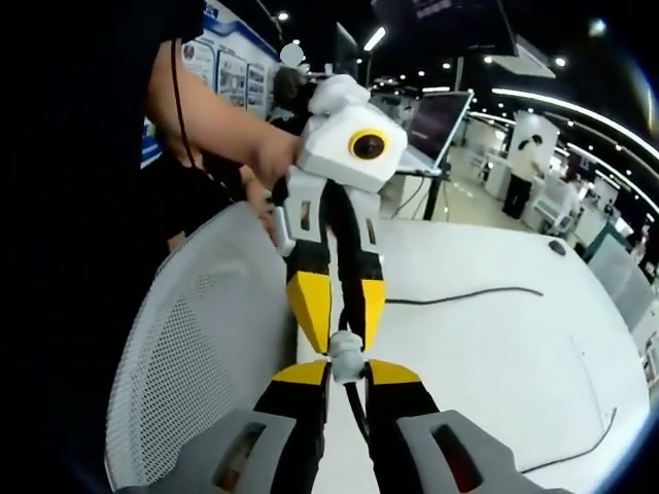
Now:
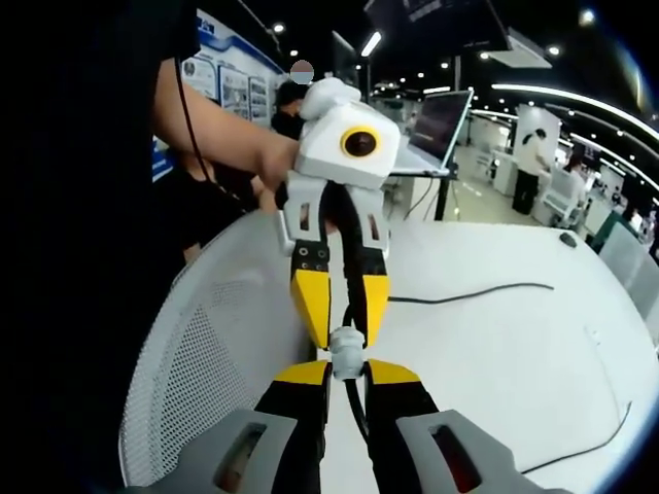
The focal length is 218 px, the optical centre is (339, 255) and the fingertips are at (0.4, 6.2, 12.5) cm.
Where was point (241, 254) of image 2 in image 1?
[227, 245]
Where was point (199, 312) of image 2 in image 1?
[182, 303]
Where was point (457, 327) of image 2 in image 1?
[446, 330]
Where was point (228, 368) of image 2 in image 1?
[210, 362]
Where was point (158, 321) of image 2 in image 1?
[141, 312]
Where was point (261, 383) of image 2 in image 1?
[243, 377]
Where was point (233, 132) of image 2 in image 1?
[234, 124]
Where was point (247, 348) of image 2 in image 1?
[230, 341]
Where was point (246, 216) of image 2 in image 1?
[234, 206]
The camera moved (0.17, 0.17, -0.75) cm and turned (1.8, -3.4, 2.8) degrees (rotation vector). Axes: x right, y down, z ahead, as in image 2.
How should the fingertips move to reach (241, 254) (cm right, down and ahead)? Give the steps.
Same point in image 1: (227, 245)
Lens distortion: small
With the camera's turn undone = (227, 245) rotated by (-1.8, 3.4, -2.8) degrees = (243, 257)
Parallax in y = 257 - 254 = 3 px, too small to triangulate
Depth by eye ~ 25.2 cm
Right of the camera ~ -12.1 cm
Down from the camera ~ -0.2 cm
From the fingertips = (right, down, depth) - fingertips = (-12.1, -0.2, 25.2) - (0.4, 6.2, 12.5) = (-12.5, -6.4, 12.7) cm
Is that point where the fingertips would close? no
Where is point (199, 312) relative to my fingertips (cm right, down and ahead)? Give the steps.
Same point in image 1: (182, 303)
Lens distortion: too large to triangulate
Depth by eye ~ 18.2 cm
Right of the camera ~ -14.1 cm
Down from the camera ~ 5.7 cm
From the fingertips = (right, down, depth) - fingertips = (-14.1, 5.7, 18.2) - (0.4, 6.2, 12.5) = (-14.5, -0.5, 5.7) cm
Is that point where the fingertips would close? no
